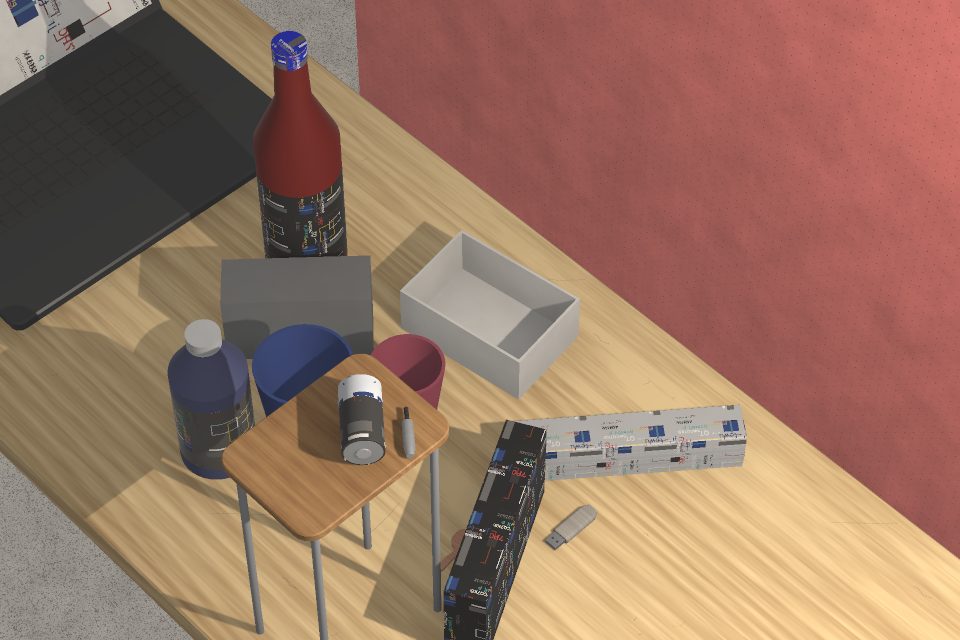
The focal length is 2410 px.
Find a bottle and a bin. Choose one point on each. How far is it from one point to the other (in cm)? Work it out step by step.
Bottle: pixel (298, 163), depth ≈ 207.4 cm
Bin: pixel (490, 313), depth ≈ 221.3 cm
Gap in the image plane ≈ 21.0 cm
Depth gap = 221.3 - 207.4 = 13.9 cm
Distance = √(gap in the image plane² + depth gap²) = √(21.0² + 13.9²) = 25.2 cm
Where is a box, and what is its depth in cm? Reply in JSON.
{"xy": [496, 534], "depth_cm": 195.3}
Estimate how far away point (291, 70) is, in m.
2.014
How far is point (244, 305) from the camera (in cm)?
212.3
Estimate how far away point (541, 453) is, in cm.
202.2
